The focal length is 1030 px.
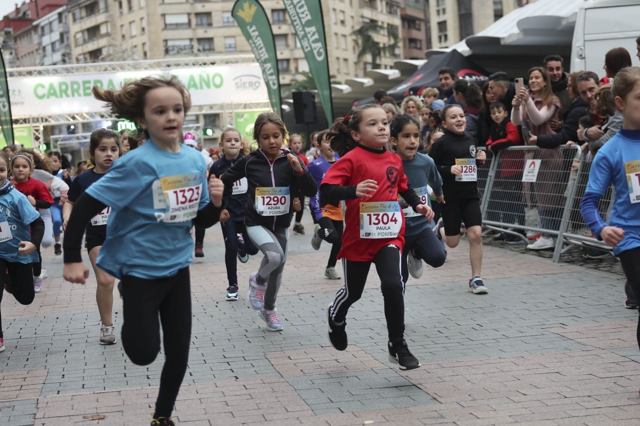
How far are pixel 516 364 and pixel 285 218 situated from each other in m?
3.12

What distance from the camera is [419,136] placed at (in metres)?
7.65

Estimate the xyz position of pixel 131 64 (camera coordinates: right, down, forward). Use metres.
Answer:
(-7.90, -6.23, 43.67)

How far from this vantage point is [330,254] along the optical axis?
12.0m

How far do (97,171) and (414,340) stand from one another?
2942mm

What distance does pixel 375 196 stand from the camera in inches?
261

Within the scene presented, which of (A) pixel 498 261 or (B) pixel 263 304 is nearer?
(B) pixel 263 304

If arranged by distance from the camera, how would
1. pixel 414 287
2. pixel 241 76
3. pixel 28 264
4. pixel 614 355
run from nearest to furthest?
pixel 614 355
pixel 28 264
pixel 414 287
pixel 241 76

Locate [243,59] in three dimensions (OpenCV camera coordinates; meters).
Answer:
(-3.22, -6.51, 43.88)

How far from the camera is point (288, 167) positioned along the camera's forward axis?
8.96 m

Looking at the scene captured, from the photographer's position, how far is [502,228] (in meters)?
14.0

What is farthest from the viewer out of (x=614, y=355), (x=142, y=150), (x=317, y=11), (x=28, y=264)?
(x=317, y=11)

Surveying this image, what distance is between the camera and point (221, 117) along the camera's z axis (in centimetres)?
5490

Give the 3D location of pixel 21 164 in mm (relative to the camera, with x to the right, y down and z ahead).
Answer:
(-2803, -453, 9823)

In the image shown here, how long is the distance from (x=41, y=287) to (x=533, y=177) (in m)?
6.22

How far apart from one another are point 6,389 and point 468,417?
3.08m

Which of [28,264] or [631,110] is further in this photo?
[28,264]

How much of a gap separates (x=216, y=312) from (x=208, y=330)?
3.63 ft

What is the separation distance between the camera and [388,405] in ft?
18.6

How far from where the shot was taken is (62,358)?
7.72 m

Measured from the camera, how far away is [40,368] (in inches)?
288

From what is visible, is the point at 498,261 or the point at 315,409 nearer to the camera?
the point at 315,409

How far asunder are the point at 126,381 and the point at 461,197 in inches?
175
